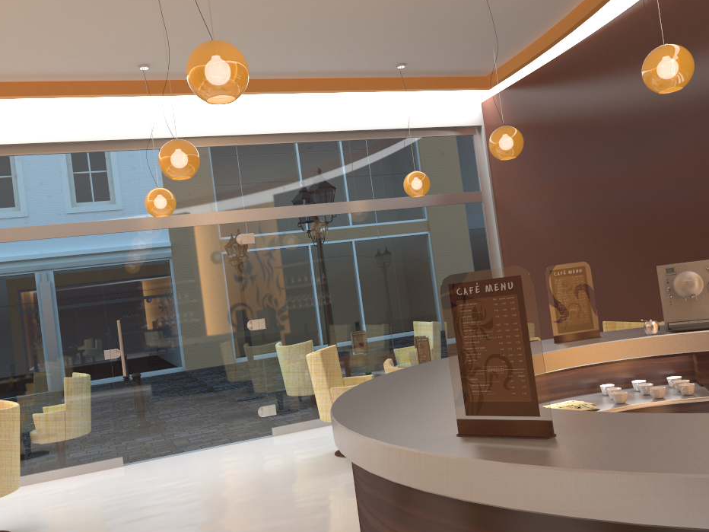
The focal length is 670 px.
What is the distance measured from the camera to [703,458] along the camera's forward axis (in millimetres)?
1287

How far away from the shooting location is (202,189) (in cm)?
769

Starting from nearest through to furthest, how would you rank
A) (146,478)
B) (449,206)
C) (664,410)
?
(664,410) < (146,478) < (449,206)

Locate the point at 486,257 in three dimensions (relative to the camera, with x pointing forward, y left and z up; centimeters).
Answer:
(891, -174, 11)

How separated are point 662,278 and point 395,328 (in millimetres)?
5024

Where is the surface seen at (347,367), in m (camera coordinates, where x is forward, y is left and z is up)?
(8.11, 0.09, -1.23)

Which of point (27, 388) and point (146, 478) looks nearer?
point (146, 478)

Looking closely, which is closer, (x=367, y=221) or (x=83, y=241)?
(x=83, y=241)

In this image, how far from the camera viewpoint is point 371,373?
26.9 ft

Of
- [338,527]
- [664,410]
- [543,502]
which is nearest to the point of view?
[543,502]

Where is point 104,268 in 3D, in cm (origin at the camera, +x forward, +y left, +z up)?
(725, 270, -2)

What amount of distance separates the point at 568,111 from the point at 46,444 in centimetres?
655

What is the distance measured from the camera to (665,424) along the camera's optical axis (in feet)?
5.20

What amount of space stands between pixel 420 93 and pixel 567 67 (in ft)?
6.11

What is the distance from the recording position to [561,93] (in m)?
7.45

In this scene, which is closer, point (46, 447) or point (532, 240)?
point (46, 447)

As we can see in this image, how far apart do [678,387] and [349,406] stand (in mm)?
1827

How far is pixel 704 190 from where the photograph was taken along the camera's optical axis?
5.60 m

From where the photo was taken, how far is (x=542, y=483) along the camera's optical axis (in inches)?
54.0

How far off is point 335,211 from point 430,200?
130 centimetres

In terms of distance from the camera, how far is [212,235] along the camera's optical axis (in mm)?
7687

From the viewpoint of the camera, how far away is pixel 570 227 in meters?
7.53

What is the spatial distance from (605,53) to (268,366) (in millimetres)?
4870
